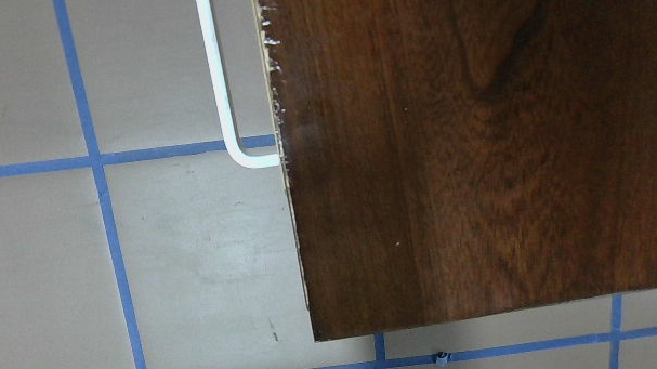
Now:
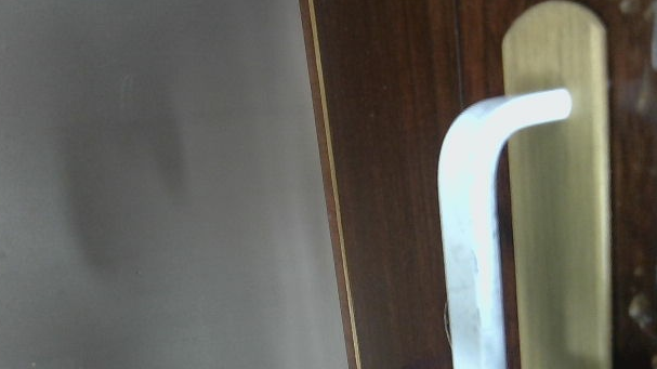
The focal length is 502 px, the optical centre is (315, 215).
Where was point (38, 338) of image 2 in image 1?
[107, 64]
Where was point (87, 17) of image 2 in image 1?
out of view
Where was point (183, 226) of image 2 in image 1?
[180, 6]
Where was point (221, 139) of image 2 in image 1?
out of view
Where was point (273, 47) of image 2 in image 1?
out of view
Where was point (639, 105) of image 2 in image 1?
out of view
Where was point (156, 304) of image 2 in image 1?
[166, 53]
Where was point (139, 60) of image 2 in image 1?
out of view
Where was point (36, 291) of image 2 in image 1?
[105, 38]
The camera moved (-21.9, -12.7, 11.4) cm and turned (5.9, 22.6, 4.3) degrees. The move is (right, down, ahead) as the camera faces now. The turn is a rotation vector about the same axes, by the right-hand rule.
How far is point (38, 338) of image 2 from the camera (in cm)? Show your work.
Same point in image 1: (107, 64)
Lens distortion: small
With the camera's turn undone = (107, 64) rotated by (-5.9, -22.6, -4.3) degrees = (-190, 111)
Parallax in x = -190 − 38 = -228 px
Pixels from centre = -190 − 315 = -505 px
Depth = (focal length × move right − pixels from centre × move ahead) / parallax = (502 × (-21.9) − (-505) × 11.4) / (-228) = (-10993.8 − (-5757)) / (-228) = -5236.8 / (-228) = 23.0 cm
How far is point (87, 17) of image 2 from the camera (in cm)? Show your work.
Same point in image 1: out of view, so can't triangulate
Depth by eye ≈ 22.0 cm
